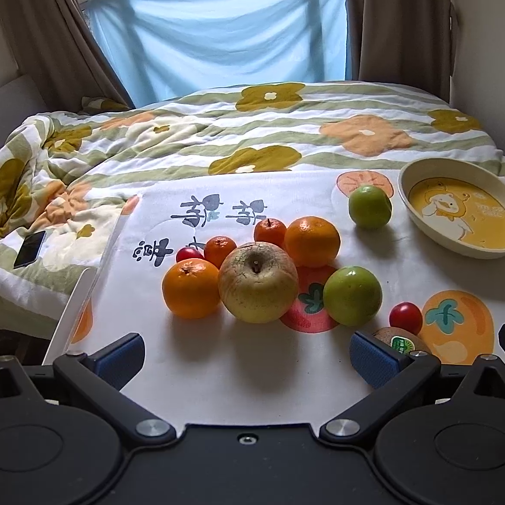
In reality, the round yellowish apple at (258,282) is 2.7 in wide.
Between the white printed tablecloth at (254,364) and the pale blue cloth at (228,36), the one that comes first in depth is the white printed tablecloth.
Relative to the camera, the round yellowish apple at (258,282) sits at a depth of 10.3 in.
